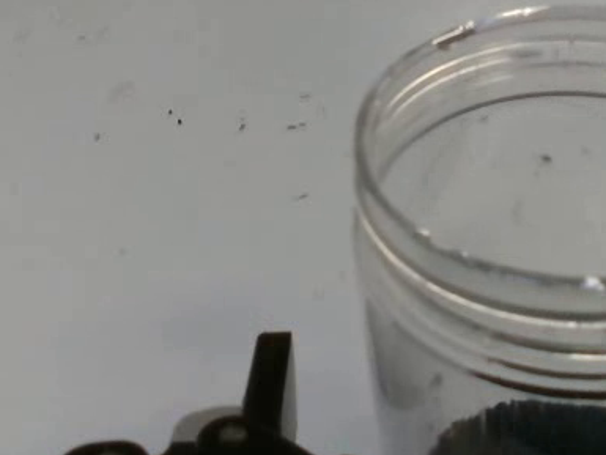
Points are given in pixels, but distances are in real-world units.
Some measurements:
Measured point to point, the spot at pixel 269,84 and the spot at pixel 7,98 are 13.6 cm apart.
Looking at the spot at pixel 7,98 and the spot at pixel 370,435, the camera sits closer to the spot at pixel 370,435.
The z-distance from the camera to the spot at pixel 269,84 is 46.9 cm.
